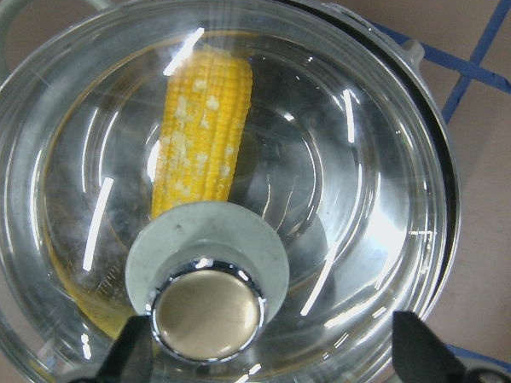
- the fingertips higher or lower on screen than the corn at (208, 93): lower
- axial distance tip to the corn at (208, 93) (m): 0.075
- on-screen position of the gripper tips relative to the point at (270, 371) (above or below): above
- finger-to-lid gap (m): 0.136
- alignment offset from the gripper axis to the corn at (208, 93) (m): 0.030 to the left; 0.098 up
